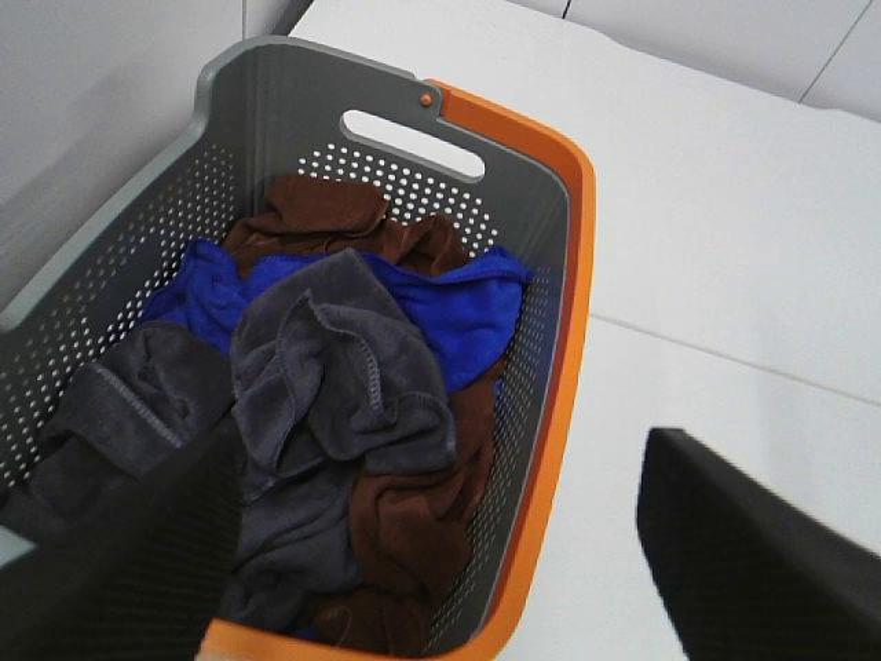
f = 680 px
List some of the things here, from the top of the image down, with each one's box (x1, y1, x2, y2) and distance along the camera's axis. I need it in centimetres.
- gray plastic laundry basket: [0, 37, 593, 658]; 50.3 cm
- brown towel: [223, 175, 468, 277]; 52.6 cm
- blue cloth: [140, 240, 531, 392]; 49.5 cm
- gray towel: [219, 249, 456, 631]; 41.4 cm
- gray towel: [0, 322, 233, 541]; 38.1 cm
- brown towel: [308, 361, 504, 655]; 35.0 cm

